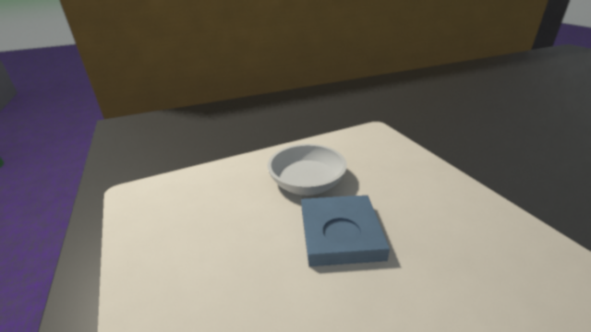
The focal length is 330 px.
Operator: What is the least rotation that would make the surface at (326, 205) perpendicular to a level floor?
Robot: 90 degrees
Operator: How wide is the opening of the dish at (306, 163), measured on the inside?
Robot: 0.084 m
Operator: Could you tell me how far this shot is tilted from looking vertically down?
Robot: 57 degrees
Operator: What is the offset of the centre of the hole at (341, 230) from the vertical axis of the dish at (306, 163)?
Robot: 0.109 m
